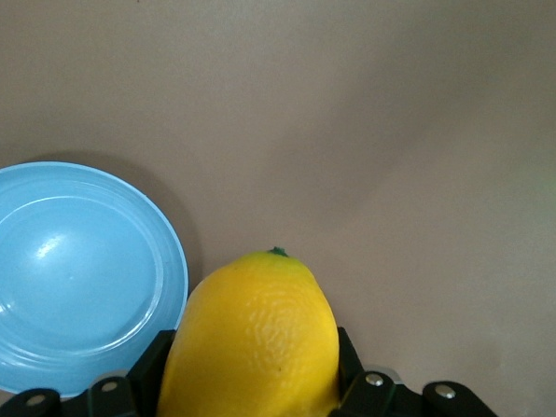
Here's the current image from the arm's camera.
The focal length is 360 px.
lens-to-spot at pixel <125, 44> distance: 28cm
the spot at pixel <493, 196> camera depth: 37cm
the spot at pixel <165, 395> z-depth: 12cm
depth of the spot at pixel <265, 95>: 31cm
